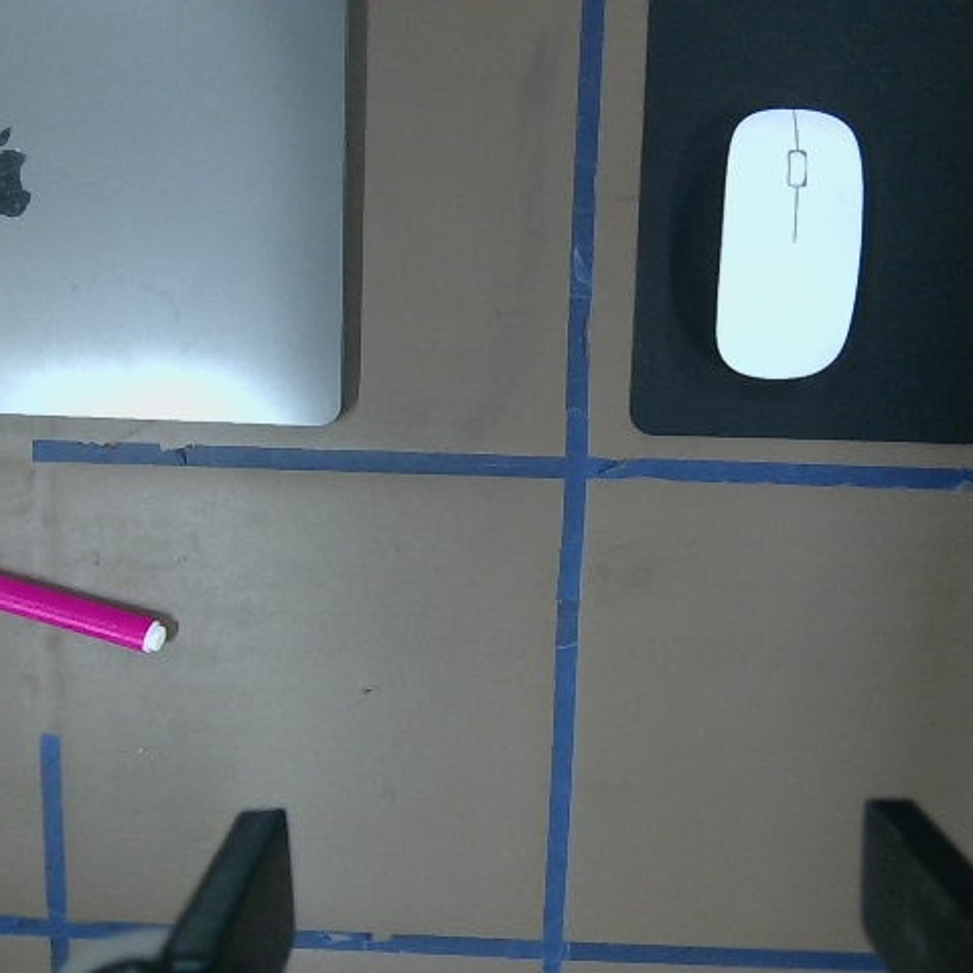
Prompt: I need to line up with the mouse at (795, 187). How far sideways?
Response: 11 cm to the right, roughly.

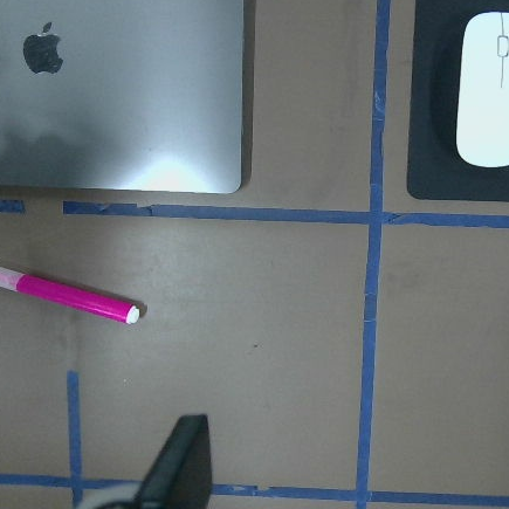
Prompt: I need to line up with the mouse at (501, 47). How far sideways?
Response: 11 cm to the right, roughly.

